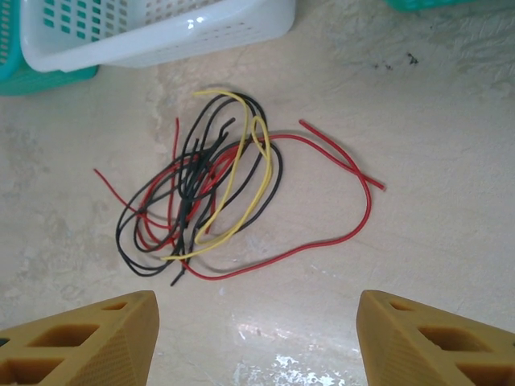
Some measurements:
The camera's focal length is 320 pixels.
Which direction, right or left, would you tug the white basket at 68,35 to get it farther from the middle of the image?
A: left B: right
A
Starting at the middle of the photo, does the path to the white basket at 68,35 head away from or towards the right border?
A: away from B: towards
A
